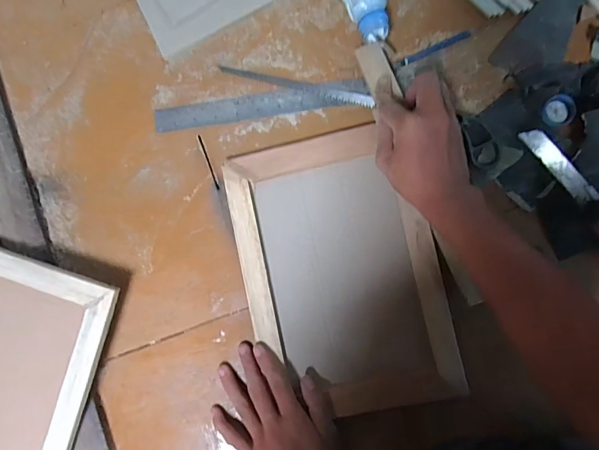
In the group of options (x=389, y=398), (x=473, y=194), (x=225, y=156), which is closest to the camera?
(x=473, y=194)

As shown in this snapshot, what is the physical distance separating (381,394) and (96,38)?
0.53m

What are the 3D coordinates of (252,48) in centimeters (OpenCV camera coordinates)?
(-5.5, -20.5, 47.7)

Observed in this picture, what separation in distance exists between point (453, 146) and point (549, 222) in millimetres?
144

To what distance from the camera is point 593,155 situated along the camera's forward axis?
0.40 metres

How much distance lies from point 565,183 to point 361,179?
0.668 feet

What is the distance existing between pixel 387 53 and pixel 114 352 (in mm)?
461

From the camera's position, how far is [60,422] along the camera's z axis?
1.452 feet

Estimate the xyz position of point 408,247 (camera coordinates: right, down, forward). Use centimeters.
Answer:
(11.7, 2.4, 44.2)

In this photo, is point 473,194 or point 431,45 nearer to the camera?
point 473,194

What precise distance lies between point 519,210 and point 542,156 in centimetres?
6.0

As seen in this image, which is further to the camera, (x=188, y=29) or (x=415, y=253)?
(x=188, y=29)

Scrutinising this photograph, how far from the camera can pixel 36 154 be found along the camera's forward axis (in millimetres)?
497

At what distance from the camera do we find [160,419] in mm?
473

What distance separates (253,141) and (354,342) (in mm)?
255

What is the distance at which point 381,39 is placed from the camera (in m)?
0.45

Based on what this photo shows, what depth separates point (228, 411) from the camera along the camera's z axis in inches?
18.09

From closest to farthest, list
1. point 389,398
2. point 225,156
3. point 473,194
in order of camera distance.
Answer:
point 473,194, point 389,398, point 225,156

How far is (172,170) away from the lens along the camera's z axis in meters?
0.49

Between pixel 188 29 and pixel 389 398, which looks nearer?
pixel 389 398

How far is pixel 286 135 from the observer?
473mm

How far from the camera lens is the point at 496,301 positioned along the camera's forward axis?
336mm

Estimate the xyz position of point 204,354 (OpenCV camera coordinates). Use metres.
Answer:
(-0.109, 0.150, 0.474)
